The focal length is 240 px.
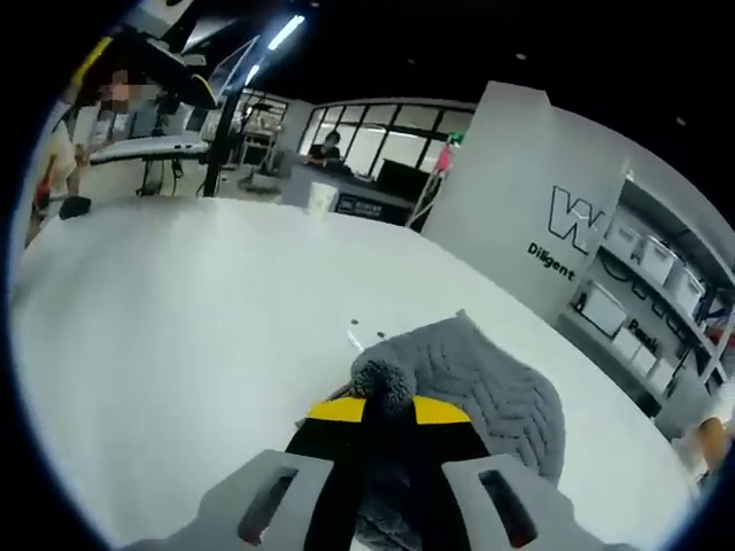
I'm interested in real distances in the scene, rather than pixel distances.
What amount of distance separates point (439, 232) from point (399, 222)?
46.0 centimetres

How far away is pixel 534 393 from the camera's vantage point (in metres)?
0.148

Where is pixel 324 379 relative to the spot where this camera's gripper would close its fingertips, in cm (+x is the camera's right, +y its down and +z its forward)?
(-5.8, 2.3, 6.2)

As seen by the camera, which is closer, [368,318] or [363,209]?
[368,318]

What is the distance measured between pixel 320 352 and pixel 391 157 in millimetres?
4221

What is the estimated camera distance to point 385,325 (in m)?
0.297

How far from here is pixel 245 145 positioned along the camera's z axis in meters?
3.977

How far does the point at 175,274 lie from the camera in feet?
0.675

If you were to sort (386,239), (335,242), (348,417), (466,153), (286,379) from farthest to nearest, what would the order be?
(466,153) > (386,239) > (335,242) > (286,379) > (348,417)

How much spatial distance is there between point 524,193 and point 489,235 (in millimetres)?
587

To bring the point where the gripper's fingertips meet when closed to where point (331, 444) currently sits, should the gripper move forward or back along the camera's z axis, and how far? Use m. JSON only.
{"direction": "back", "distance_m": 0.060}

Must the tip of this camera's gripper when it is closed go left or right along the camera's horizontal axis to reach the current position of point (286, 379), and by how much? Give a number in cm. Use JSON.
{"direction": "left", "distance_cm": 8.6}

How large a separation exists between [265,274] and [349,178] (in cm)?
235.2

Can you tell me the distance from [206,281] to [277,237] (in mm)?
199

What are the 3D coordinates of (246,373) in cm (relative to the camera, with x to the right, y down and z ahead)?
(-10.4, 6.8, 15.9)

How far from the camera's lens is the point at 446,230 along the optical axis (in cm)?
255.4

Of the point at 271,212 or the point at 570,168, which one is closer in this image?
the point at 271,212

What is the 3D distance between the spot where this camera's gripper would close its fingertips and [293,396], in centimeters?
8.9

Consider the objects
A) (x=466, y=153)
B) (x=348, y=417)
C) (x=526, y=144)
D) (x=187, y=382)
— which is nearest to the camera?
(x=348, y=417)

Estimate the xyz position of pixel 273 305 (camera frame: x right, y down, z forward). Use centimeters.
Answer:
(-11.5, 2.1, 24.5)

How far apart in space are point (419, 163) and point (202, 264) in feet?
12.351

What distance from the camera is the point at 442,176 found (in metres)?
2.297

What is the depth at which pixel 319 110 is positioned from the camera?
5155 mm

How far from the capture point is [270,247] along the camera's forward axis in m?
0.360

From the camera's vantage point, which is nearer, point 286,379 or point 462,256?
point 286,379

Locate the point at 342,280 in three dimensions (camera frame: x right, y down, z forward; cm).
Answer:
(-5.6, -0.8, 35.8)

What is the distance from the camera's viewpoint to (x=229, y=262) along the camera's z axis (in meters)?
0.276
